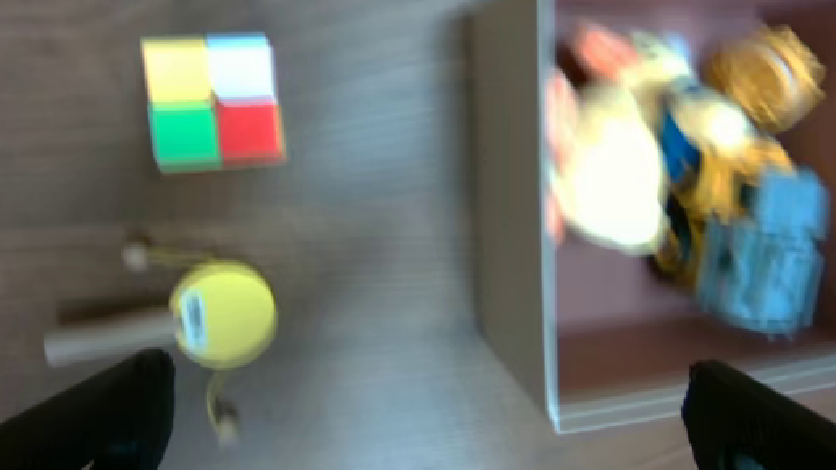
If the pale wooden handle were removed, would the number of items to the right of the gripper, from the camera's view, go down?
No
Would rotating the camera to the right push the pale wooden handle further from the centre of view?
Yes
